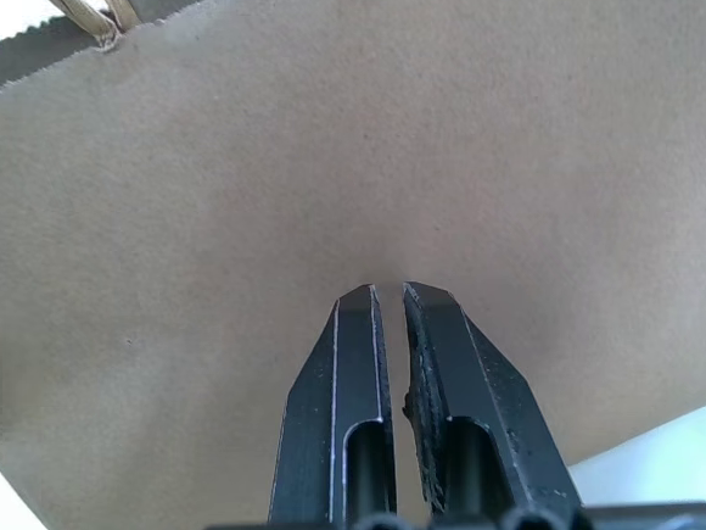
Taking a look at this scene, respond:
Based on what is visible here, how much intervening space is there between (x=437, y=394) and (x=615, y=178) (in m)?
0.069

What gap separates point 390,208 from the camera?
0.100m

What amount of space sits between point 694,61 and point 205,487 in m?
0.143

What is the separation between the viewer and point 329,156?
9.5 centimetres

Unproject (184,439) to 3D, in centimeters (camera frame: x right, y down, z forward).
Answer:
(-3.8, 3.9, 10.7)

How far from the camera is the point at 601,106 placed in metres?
0.100

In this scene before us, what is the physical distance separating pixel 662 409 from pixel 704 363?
16 millimetres

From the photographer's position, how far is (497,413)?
0.064m

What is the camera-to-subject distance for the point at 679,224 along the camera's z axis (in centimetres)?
11.1

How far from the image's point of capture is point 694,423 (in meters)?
0.133

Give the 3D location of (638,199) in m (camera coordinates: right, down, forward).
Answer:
(0.064, -0.015, 0.107)

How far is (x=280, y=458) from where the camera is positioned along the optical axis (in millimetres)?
60

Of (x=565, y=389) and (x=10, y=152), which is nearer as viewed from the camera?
(x=10, y=152)

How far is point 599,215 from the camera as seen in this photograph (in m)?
0.107

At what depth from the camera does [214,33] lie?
3.28 inches

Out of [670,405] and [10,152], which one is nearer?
[10,152]

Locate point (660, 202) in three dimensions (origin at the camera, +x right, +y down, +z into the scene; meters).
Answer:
(0.069, -0.014, 0.108)

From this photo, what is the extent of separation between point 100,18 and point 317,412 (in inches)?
2.90

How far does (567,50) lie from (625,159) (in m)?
0.027
